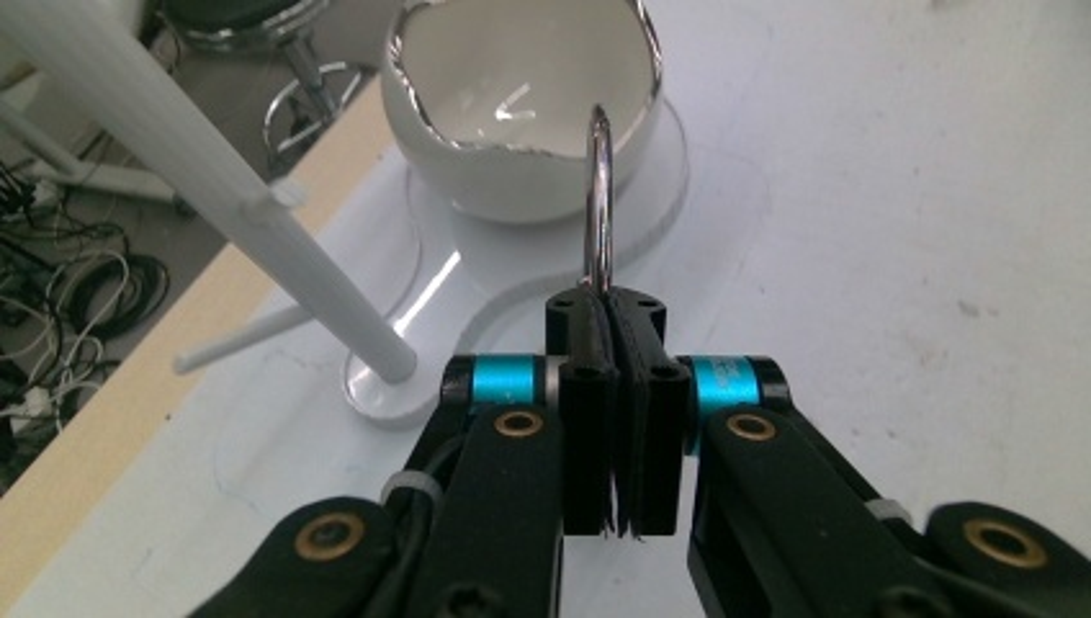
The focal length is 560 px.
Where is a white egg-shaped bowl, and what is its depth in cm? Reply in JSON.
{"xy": [503, 68], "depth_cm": 30.1}
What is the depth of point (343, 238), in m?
0.332
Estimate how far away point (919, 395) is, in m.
0.238
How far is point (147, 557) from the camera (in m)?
0.263
